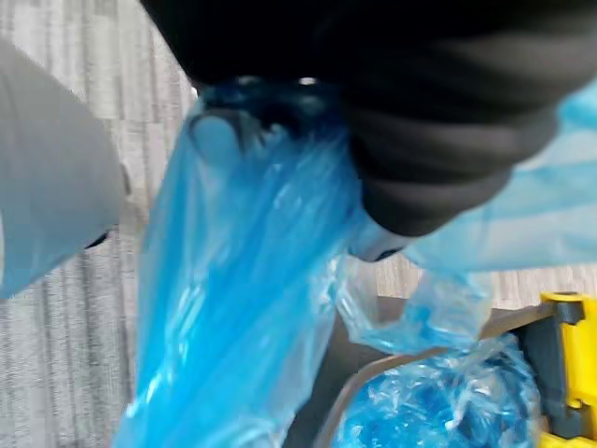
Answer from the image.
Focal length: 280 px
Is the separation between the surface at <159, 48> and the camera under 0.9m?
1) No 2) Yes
2)
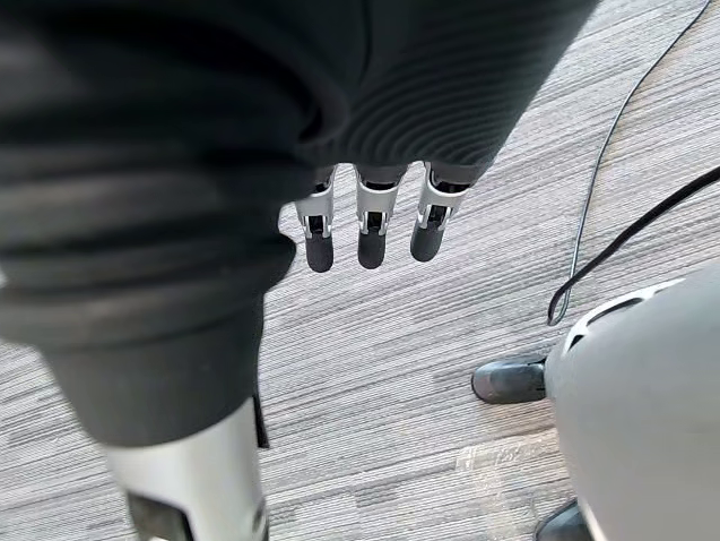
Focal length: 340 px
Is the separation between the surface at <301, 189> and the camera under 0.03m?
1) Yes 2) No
2)
